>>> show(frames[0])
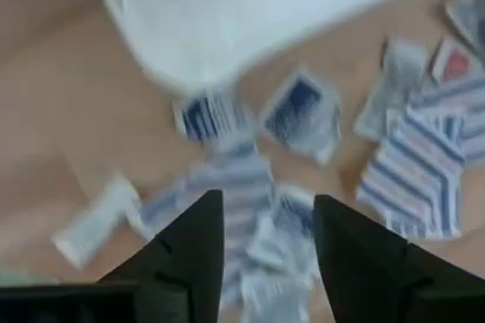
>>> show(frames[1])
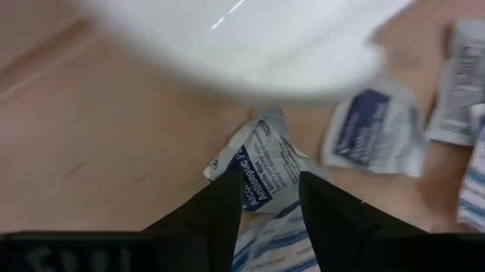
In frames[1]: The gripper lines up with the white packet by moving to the right.
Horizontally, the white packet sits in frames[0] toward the left.
